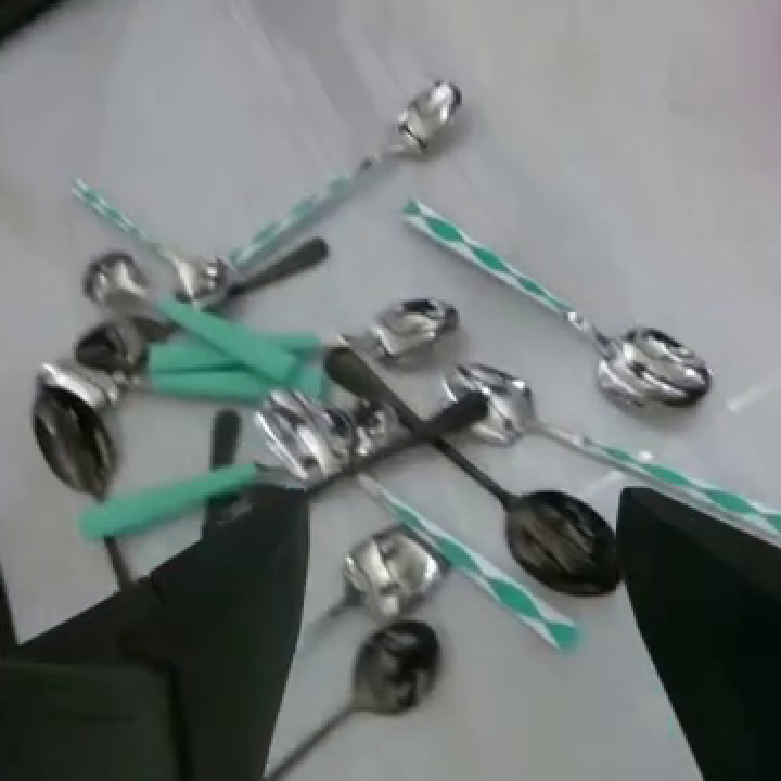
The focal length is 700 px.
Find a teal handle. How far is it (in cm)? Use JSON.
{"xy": [126, 513], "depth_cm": 39.7}
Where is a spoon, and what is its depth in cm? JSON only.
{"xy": [402, 654], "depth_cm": 33.4}
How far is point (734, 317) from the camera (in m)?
0.36
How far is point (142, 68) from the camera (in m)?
0.54
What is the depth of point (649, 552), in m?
0.10
